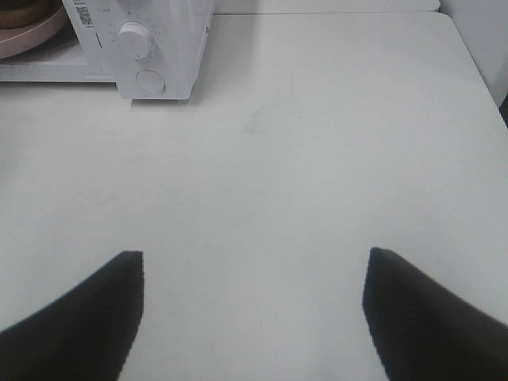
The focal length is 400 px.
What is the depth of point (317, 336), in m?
0.327
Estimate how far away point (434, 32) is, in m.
0.632
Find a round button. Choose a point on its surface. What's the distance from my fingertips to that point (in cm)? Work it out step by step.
Where the fingertips would meet: at (254, 278), depth ≈ 12.0 cm
Round button: at (135, 39), depth ≈ 43.2 cm
Forward = object depth - fingertip depth = 43.2 - 12.0 = 31.2 cm
Right of the fingertips ≈ -12.8 cm
Down from the fingertips ≈ -17.8 cm
Distance = √(forward² + right² + down²) = √(31.2² + (-12.8)² + (-17.8)²) = 38.1 cm
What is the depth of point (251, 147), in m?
0.476
